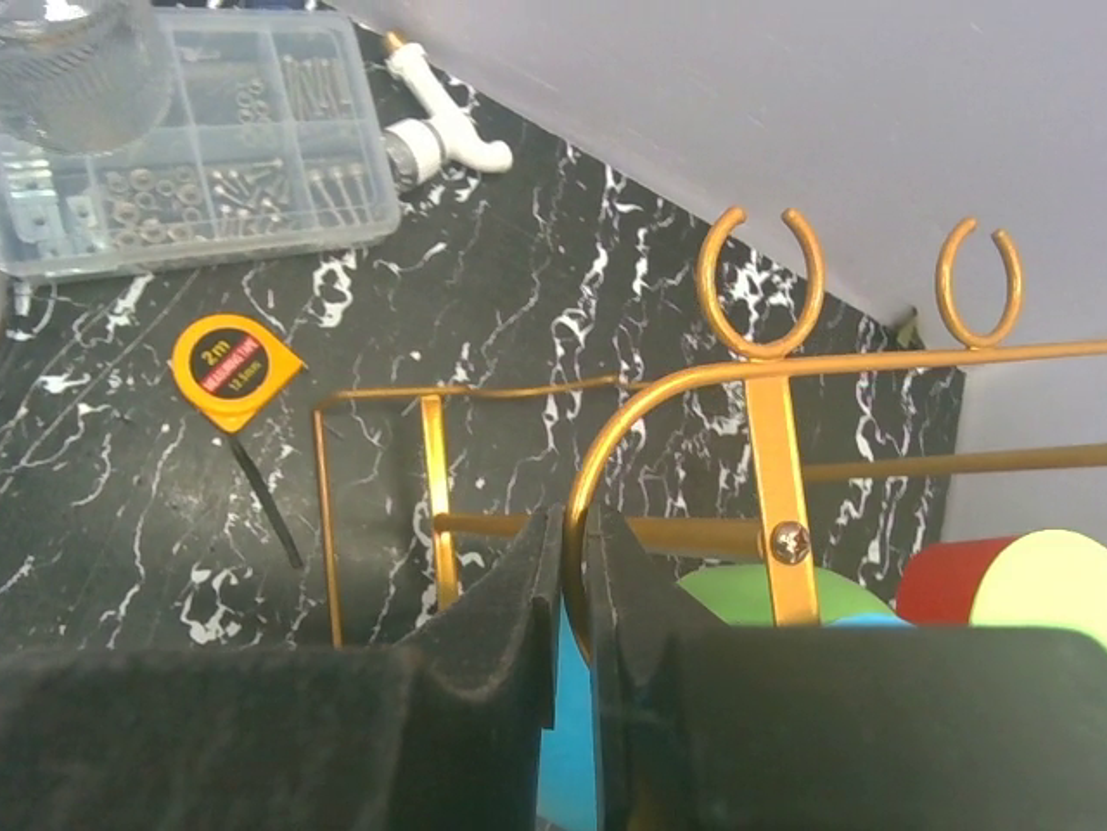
1. I'm about to grab the yellow tape measure near [234, 364]. How wide is it?
(A) 110 millimeters (B) 58 millimeters
(B)
